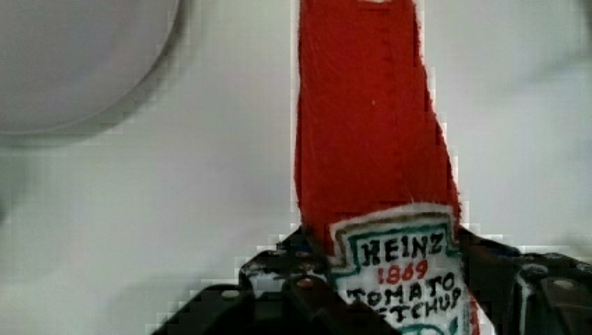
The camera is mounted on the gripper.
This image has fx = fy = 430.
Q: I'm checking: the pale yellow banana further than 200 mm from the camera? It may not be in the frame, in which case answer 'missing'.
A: missing
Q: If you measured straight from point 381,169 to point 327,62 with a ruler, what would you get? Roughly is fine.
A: 40 mm.
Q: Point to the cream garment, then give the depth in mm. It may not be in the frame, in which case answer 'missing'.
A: missing
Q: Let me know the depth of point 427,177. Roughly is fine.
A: 141 mm.
